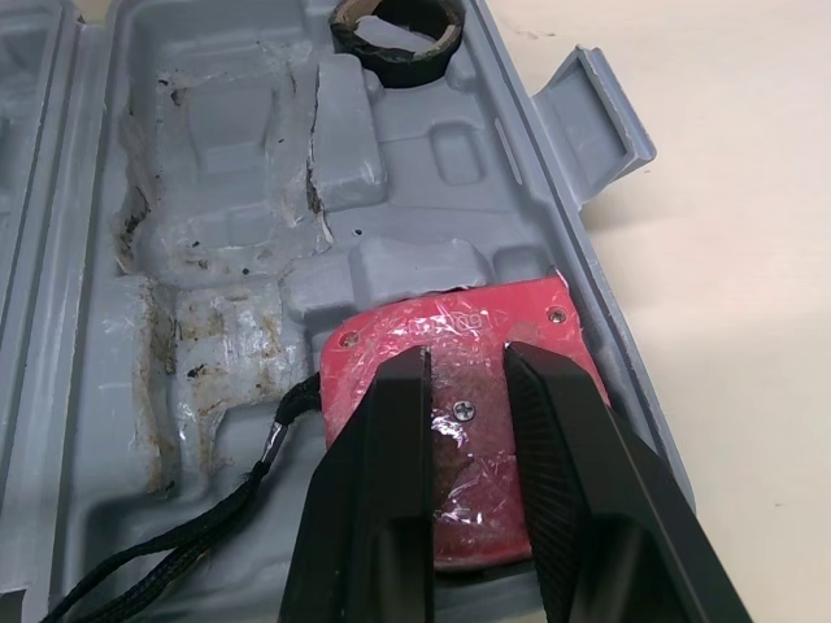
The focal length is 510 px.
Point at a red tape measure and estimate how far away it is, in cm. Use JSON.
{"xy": [487, 332], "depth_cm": 10.7}
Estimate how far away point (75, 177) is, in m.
0.133
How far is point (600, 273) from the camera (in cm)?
11.4
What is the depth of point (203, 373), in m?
0.120
